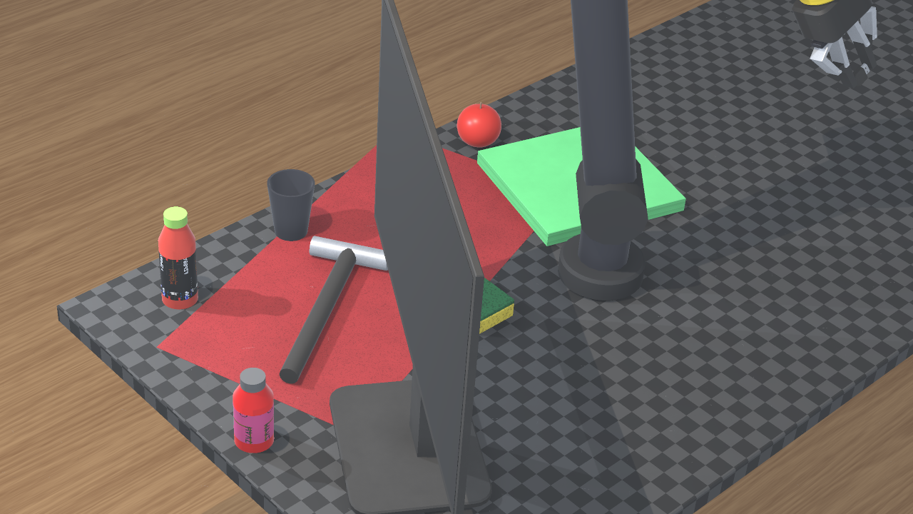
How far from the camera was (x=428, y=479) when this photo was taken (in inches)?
78.24

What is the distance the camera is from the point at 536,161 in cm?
249.5

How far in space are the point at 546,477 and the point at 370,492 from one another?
0.702 ft

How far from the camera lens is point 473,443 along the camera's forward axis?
203.9 centimetres

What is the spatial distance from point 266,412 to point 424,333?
26.1 cm

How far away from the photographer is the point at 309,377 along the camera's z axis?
2.13 m

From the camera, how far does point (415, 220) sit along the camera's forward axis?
1.84 meters

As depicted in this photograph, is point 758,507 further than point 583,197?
Yes

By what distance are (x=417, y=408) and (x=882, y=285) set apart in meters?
0.75

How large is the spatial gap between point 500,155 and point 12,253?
4.035 ft

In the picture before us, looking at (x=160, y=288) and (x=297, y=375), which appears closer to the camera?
(x=297, y=375)

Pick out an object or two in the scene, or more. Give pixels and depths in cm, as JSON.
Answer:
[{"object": "bottle", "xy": [253, 412], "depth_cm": 197.8}, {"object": "cup", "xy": [290, 203], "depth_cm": 229.6}]

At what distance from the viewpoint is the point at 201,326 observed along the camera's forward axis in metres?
2.19

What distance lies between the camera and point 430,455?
2018 millimetres

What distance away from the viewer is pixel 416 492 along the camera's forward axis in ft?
6.46

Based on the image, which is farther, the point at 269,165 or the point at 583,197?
the point at 269,165

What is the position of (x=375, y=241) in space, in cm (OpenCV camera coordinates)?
(-11.4, -2.2, 235.8)

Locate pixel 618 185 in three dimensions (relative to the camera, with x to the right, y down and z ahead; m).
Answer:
(0.210, -0.093, 2.188)
